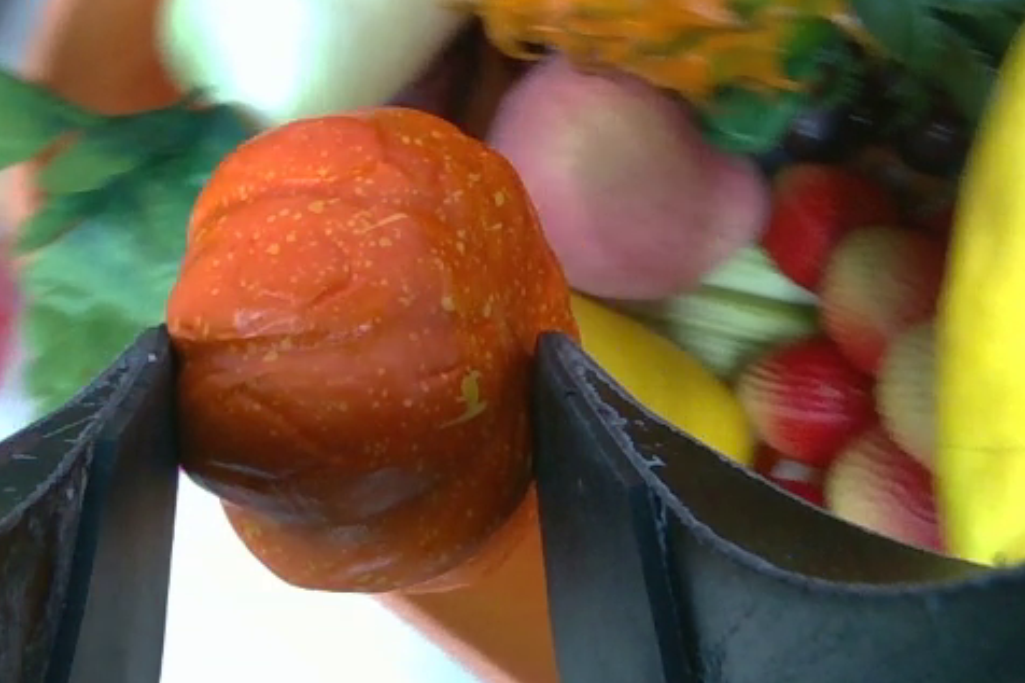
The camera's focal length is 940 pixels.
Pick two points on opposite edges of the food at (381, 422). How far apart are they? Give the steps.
Real size ≈ 7.0 cm
Edge pixels: (350, 115), (398, 588)
Apparent size = √((398 - 350)² + (588 - 115)²) = 475 px
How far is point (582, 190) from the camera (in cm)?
22.8
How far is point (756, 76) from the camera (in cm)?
19.0
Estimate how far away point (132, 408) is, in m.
0.11
